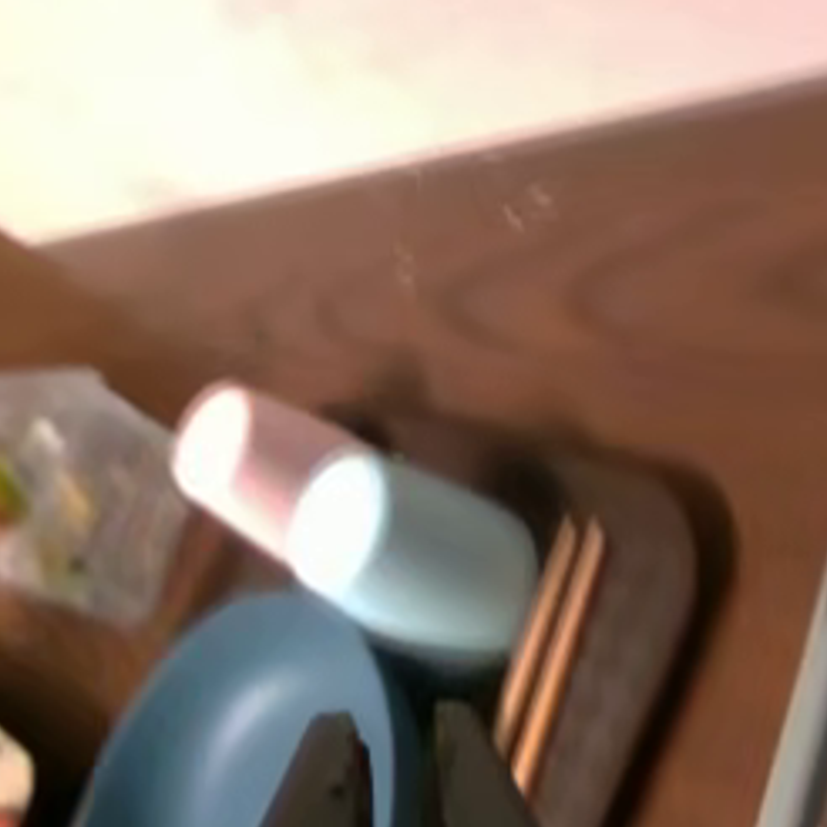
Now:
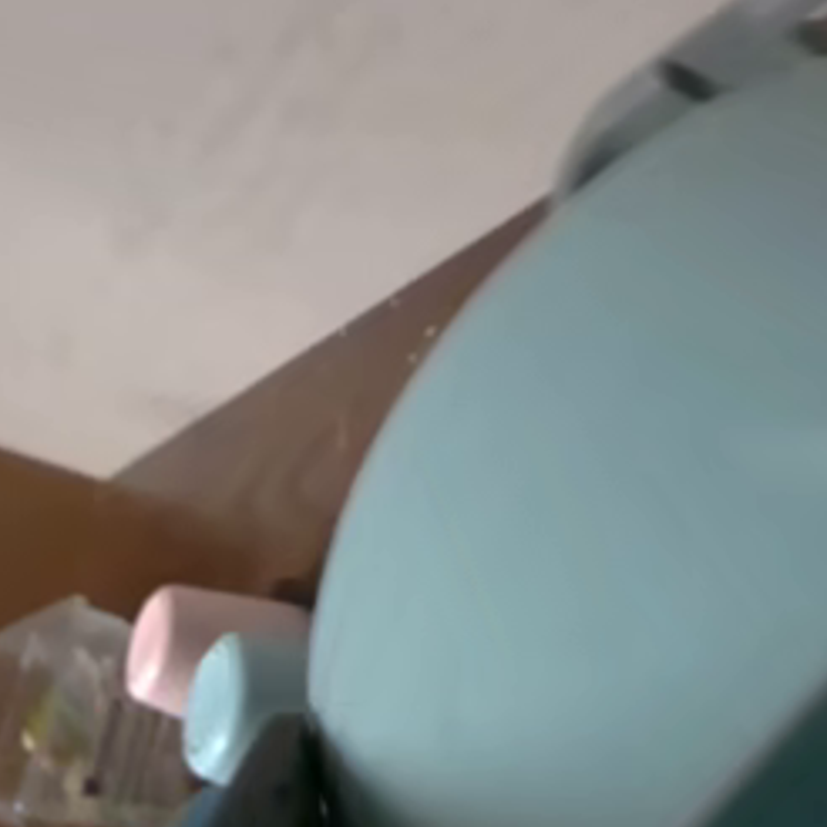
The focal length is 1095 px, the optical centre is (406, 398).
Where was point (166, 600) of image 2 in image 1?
[238, 402]
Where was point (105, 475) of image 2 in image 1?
[34, 238]
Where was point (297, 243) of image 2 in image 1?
[424, 69]
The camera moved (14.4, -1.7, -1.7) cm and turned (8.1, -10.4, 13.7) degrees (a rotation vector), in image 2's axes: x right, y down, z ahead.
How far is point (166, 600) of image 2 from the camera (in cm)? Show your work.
In image 1: (238, 402)
Lens distortion: small
Without the rotation = (238, 402) rotated by (-8.1, 10.4, -13.7) degrees = (460, 572)
Parallax in x = 460 − 166 = 294 px
Pixels from centre = 460 − 406 = 54 px
Depth = (focal length × move right − pixels from centre × move ahead) ÷ parallax = (1095 × 14.4 − 54 × (-1.7)) ÷ 294 = (15768 − (-91.8)) ÷ 294 = 15859.8 ÷ 294 = 53.9 cm
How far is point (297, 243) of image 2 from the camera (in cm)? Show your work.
In image 1: (424, 69)
Lens distortion: small
Without the rotation = (424, 69) rotated by (-8.1, 10.4, -13.7) degrees = (561, 209)
Parallax in x = 561 − 297 = 264 px
Pixels from centre = 561 − 406 = 155 px
Depth = (focal length × move right − pixels from centre × move ahead) ÷ parallax = (1095 × 14.4 − 155 × (-1.7)) ÷ 264 = (15768 − (-263.5)) ÷ 264 = 16031.5 ÷ 264 = 60.7 cm
